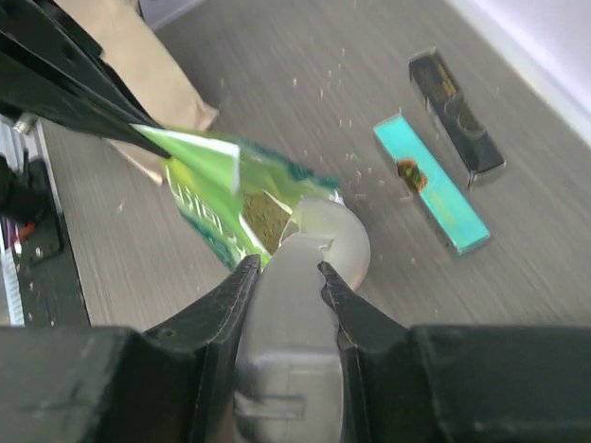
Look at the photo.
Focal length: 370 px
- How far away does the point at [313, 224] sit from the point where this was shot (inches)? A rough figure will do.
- approx. 7 inches
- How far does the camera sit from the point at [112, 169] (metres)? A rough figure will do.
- approx. 0.62 metres
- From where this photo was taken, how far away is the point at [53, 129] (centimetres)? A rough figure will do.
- approx. 68 centimetres
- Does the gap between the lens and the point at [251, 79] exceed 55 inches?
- no
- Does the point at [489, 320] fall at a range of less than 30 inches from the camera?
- yes
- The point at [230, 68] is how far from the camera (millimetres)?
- approx. 626 millimetres
